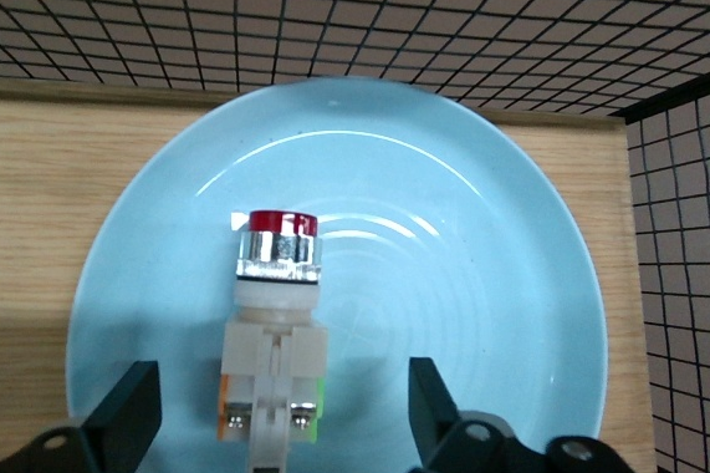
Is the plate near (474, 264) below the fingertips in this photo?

No

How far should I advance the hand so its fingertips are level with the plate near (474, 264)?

0.03 metres

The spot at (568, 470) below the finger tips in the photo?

Yes

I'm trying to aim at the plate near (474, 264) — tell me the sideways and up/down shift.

Right: 0.07 metres; up: 0.03 metres

